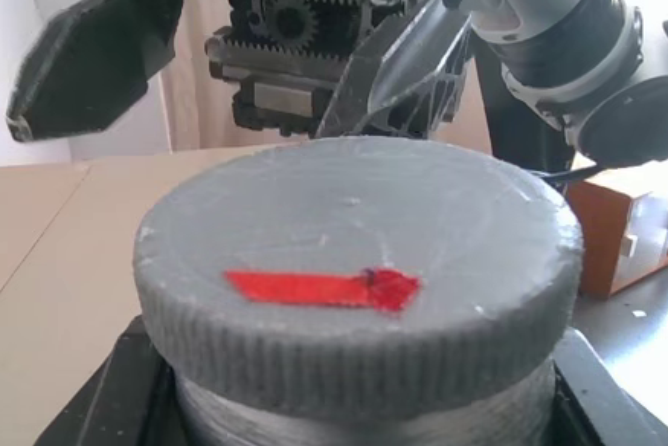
**Question:** The lid — depth?
a: 9 cm
b: 4 cm
c: 6 cm
**Answer:** c

**Question:** Is the breadth of the lid smaller than 3 cm?
a: Yes
b: No
**Answer:** b

